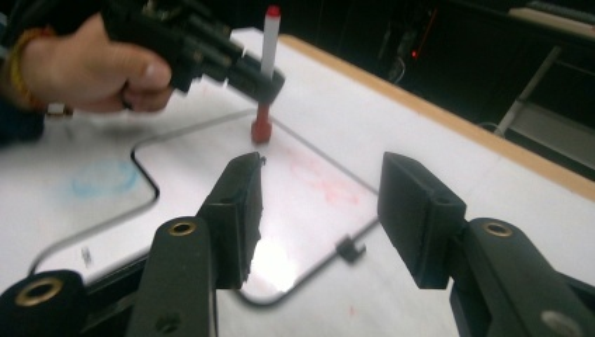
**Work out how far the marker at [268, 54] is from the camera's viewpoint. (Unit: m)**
0.235 m

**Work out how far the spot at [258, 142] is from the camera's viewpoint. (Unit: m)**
0.321 m

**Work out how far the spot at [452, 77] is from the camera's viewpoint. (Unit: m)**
1.766 m

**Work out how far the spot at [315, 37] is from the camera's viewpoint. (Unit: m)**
1.535 m

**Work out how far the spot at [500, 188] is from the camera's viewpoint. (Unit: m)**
0.334 m

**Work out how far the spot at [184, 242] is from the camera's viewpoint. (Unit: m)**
0.063 m

